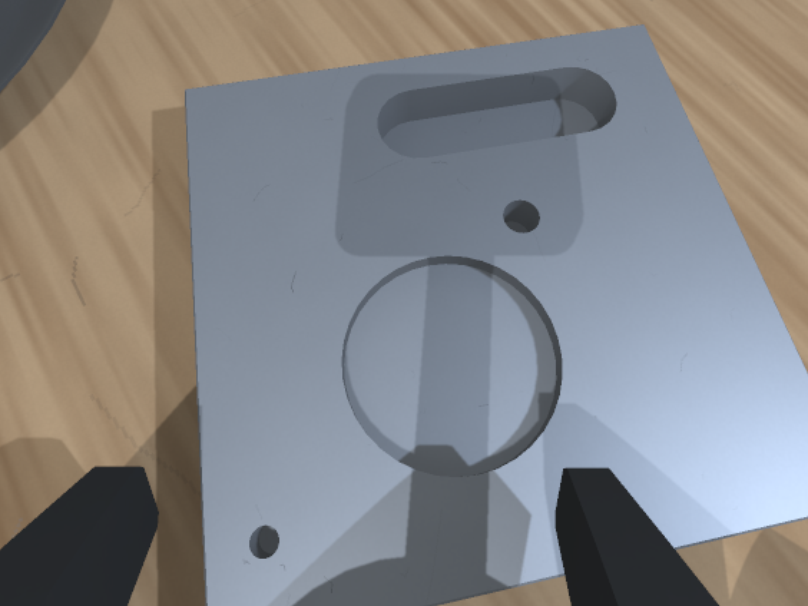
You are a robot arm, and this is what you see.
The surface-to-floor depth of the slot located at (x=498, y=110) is 0.5 inches.
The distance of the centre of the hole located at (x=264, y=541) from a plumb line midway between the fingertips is 0.8 inches.
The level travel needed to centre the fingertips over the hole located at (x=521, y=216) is 2.7 inches.
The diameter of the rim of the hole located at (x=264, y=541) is 0.2 inches.
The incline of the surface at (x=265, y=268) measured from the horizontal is 0 degrees.
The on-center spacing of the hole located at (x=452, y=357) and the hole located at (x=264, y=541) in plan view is 1.9 inches.
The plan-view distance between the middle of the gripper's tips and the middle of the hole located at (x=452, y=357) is 1.2 inches.
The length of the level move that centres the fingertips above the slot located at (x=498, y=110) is 3.7 inches.
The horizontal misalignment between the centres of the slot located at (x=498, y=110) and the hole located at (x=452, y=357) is 2.5 inches.
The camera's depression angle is 73 degrees.
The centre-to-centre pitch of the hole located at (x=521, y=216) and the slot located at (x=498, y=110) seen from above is 1.2 inches.
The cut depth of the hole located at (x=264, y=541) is 0.3 inches.
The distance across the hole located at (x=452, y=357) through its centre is 1.8 inches.
